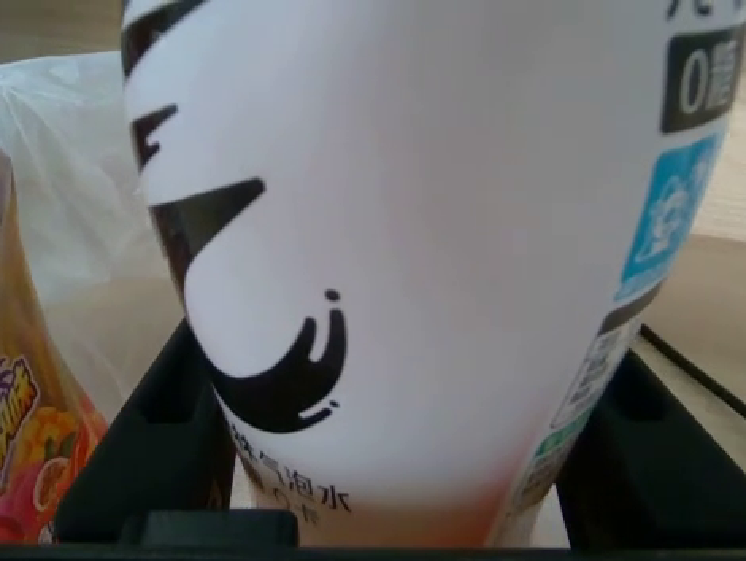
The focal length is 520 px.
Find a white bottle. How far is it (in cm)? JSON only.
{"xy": [429, 159], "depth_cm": 4.9}
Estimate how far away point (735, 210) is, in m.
0.337
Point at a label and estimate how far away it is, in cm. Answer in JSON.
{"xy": [683, 169], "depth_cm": 5.3}
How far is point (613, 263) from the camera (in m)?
0.056
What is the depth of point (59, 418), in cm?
15.2
